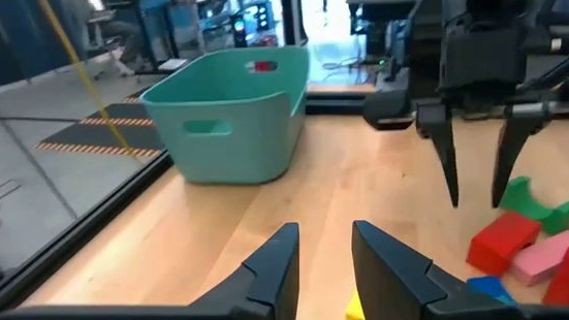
From the camera's view, the teal bin @ <226, 106> is located, with respect to the hand, on the left.
For the pink block @ <536, 261> versus the teal bin @ <226, 106> in the camera frame, the vertical direction is down.
Compared with the jaws, the pink block @ <536, 261> is further to the right in the image.
